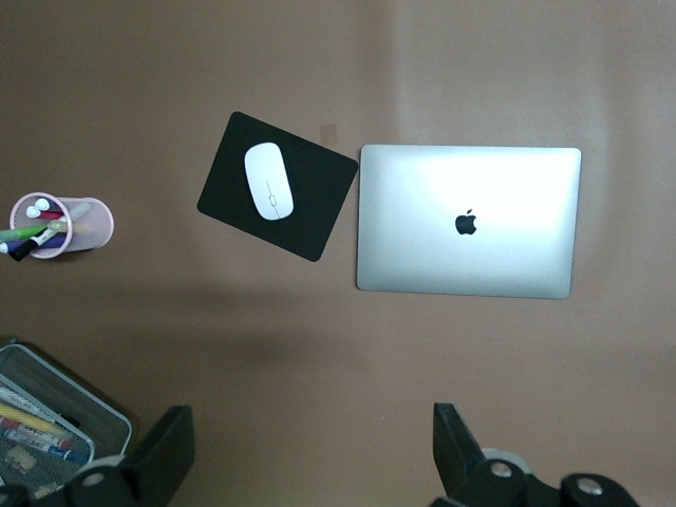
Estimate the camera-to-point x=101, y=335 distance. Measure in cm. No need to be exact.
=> 66 cm
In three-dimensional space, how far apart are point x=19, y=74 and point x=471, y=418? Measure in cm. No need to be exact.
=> 87 cm
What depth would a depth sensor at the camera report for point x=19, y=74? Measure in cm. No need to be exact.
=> 63 cm
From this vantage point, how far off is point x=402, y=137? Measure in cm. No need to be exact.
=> 58 cm
